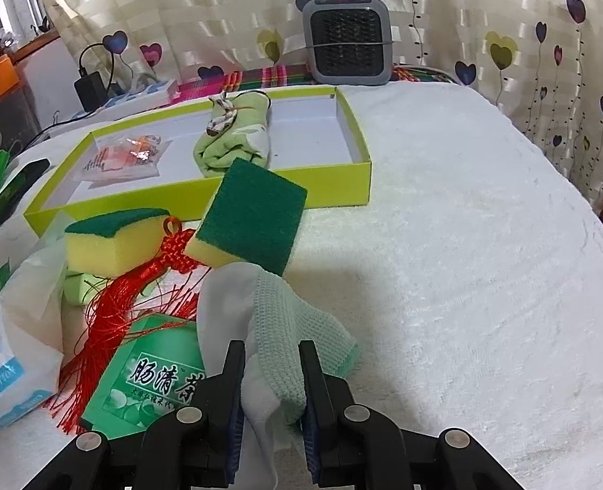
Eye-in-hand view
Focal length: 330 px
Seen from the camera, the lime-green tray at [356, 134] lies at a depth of 238 millimetres.
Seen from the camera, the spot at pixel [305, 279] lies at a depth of 182 millimetres.
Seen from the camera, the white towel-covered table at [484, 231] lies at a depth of 199 millimetres.
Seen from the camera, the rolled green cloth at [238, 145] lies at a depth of 226 millimetres.
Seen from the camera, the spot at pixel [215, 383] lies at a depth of 85 millimetres.
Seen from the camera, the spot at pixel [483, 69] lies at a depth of 506 millimetres.
